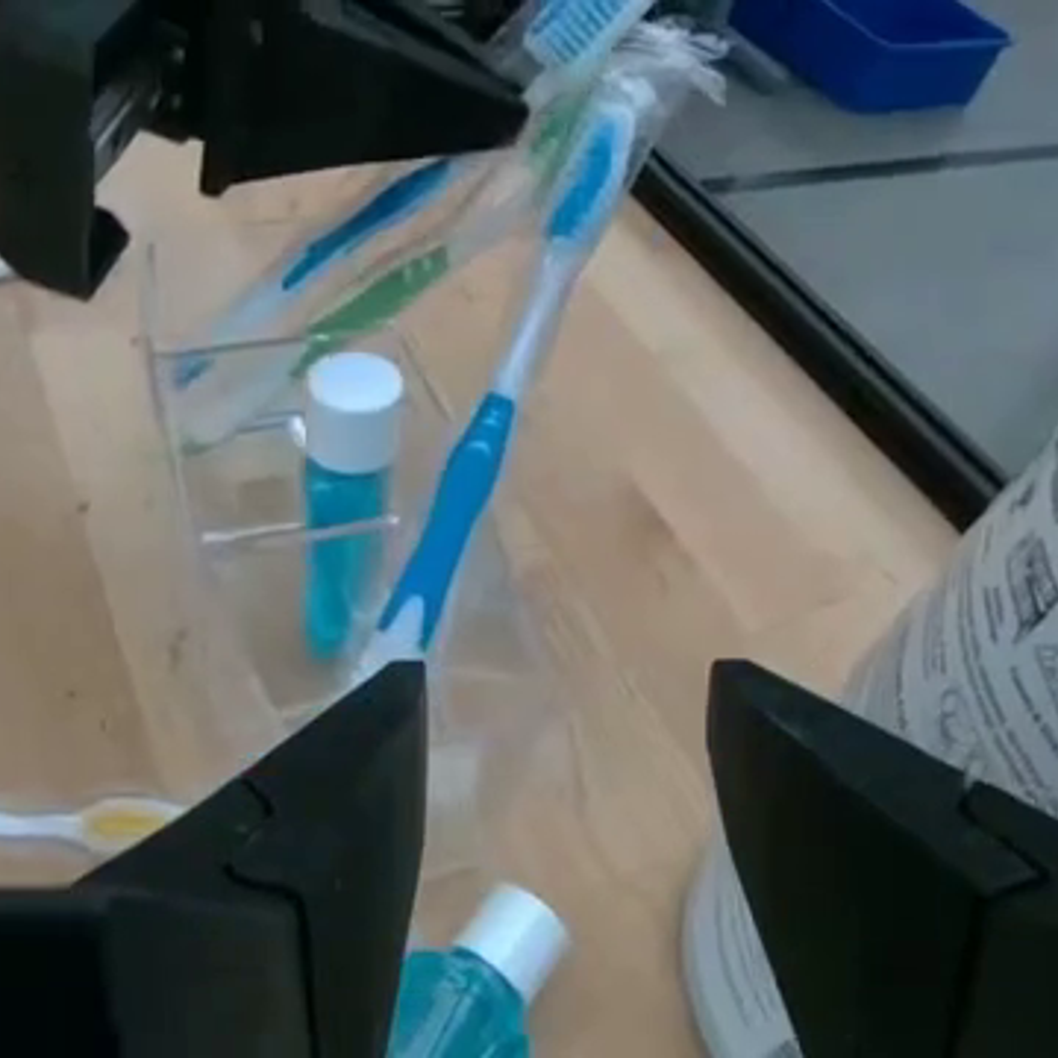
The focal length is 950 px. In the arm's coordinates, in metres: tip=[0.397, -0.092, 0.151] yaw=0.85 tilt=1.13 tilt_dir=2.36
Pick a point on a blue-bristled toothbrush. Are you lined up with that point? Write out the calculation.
Blue-bristled toothbrush: pixel (603, 148)
Going straight down, the gripper lands: below the picture
Error right in the picture ≈ 0.020 m
Error up in the picture ≈ 0.159 m
Picture right, in the arm's axes = (cos(yaw), sin(yaw)) = (cos(0.85), sin(0.85)) = (0.660, 0.751)
Picture up, in the arm's axes = (-sin(yaw), cos(yaw)) = (-0.751, 0.660)
Move = error right · picture right + error up · picture up = 0.020 · (0.660, 0.751) + 0.159 · (-0.751, 0.660) = (-0.106, 0.120) m
Target = tip + move = (0.397, -0.092) + (-0.106, 0.120) = (0.291, 0.028) m
Length of the move = √((-0.106)² + 0.120²) = 0.160 m
Lined up (within 0.02 m)? 0.160 ≥ 0.02, so no
